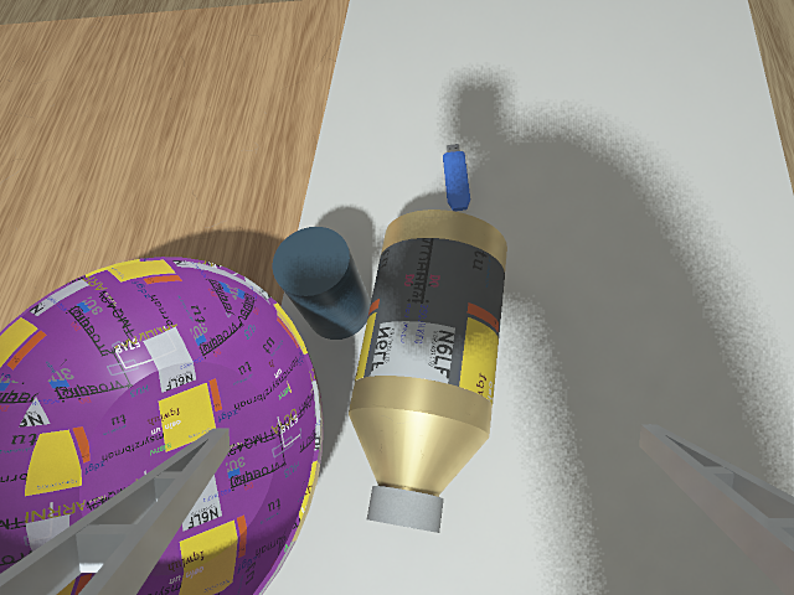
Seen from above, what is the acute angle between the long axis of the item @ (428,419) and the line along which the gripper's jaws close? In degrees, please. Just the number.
80
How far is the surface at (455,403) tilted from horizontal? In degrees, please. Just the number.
33
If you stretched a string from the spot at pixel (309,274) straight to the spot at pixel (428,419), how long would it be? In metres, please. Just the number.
0.086
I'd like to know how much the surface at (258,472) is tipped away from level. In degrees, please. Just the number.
0
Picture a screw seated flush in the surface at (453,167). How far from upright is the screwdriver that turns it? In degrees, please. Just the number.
1
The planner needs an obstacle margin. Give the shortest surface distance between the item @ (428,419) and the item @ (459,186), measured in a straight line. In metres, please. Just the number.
0.040
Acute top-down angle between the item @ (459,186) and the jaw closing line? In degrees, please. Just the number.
88
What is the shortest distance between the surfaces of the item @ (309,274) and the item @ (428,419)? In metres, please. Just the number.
0.008
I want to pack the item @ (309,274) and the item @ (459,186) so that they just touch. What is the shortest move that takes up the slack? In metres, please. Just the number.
0.070
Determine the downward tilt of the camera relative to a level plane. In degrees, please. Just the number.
64
